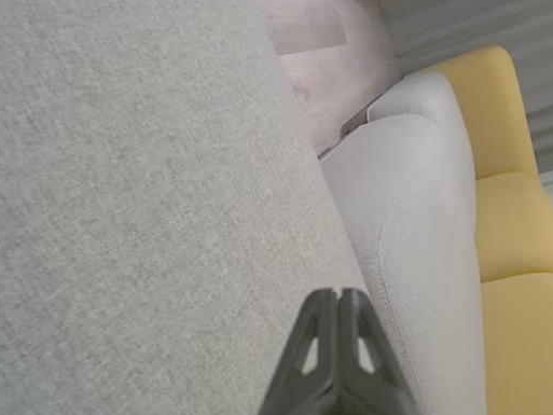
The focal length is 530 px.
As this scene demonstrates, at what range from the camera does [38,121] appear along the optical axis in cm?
16.1

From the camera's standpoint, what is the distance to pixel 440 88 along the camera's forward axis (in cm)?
220.4

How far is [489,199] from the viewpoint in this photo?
2.370 meters

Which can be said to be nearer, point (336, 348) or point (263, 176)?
point (336, 348)

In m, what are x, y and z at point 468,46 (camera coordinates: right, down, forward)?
(1.245, -1.043, 3.416)

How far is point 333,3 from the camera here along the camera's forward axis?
2.240 m

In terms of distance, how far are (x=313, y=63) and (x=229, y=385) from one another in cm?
166.4

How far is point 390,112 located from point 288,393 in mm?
1777

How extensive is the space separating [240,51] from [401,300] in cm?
42.2

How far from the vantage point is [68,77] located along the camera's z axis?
177 mm

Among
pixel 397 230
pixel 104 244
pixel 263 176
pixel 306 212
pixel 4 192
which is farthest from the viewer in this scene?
pixel 397 230

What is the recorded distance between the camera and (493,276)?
1.720 meters

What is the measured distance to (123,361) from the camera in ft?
0.519

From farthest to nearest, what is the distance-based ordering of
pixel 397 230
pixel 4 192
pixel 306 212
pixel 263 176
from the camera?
pixel 397 230 → pixel 306 212 → pixel 263 176 → pixel 4 192

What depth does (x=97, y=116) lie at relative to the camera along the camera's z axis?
0.182 meters

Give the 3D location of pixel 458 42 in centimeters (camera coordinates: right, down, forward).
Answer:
(118.5, -107.3, 343.3)

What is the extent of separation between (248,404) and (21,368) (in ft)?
0.322

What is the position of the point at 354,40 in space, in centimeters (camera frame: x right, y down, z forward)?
(35.0, -74.3, 241.1)

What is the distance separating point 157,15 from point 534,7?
3.610 meters

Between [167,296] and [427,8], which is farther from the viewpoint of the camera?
[427,8]

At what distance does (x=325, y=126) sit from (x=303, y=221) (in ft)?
4.629

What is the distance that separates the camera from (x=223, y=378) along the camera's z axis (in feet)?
0.645

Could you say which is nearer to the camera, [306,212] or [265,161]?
[265,161]
